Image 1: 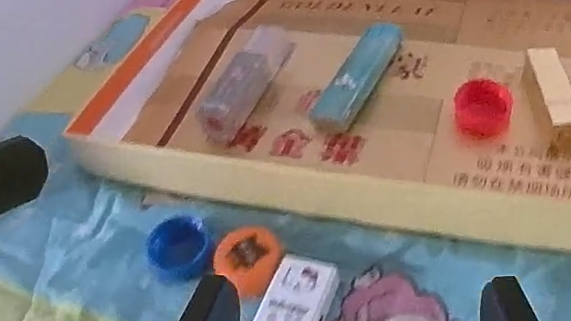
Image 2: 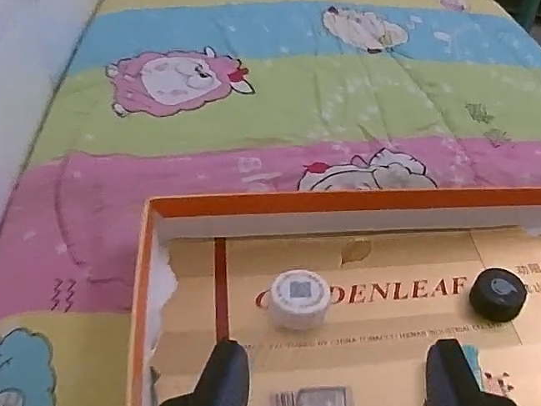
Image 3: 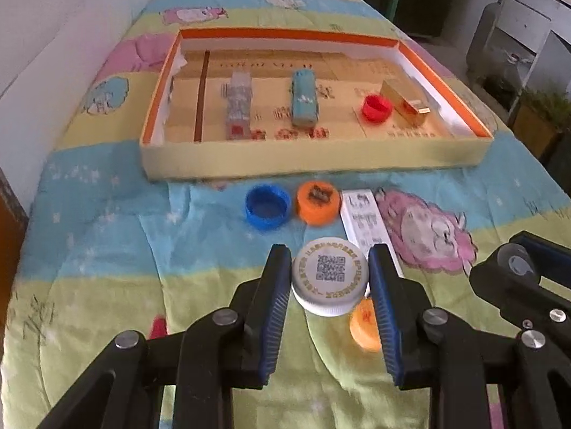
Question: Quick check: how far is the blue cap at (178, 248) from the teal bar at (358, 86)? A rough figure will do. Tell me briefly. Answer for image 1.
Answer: Estimated: 5 inches.

